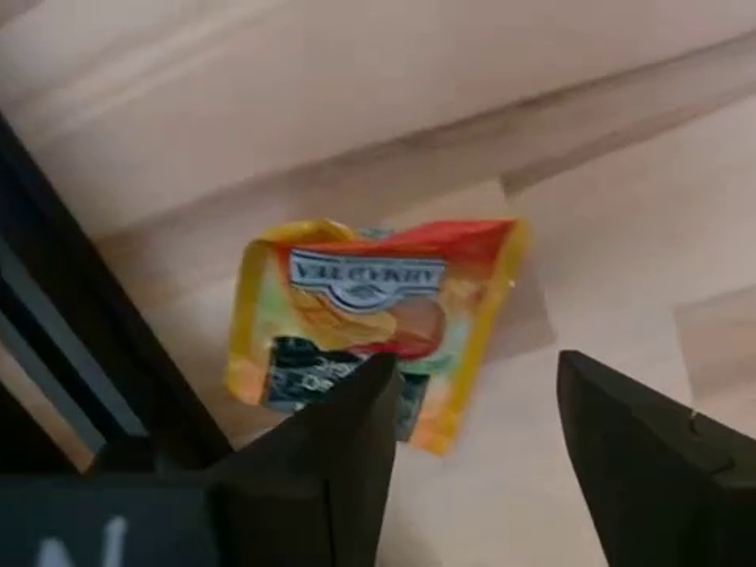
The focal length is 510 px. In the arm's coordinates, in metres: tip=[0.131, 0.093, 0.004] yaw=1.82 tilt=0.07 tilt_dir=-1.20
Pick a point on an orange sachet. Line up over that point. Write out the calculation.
Orange sachet: pixel (372, 322)
Going straight down, the gripper lands at: (480, 340)
Error right in the picture ~ -0.026 m
Error up in the picture ~ 0.006 m
Picture right, in the arm's axes = (cos(yaw), sin(yaw)) = (cos(1.82), sin(1.82)) = (-0.247, 0.969)
Picture up, in the arm's axes = (-sin(yaw), cos(yaw)) = (-0.969, -0.247)
Move = error right * picture right + error up * picture up = -0.026 * (-0.247, 0.969) + 0.006 * (-0.969, -0.247) = (0.001, -0.027) m
Target = tip + move = (0.131, 0.093) + (0.001, -0.027) = (0.132, 0.066) m
Length of the move = sqrt(0.001**2 + (-0.027)**2) = 0.027 m
Lined up to begin with (within 0.02 m)? 0.027 >= 0.02, so no
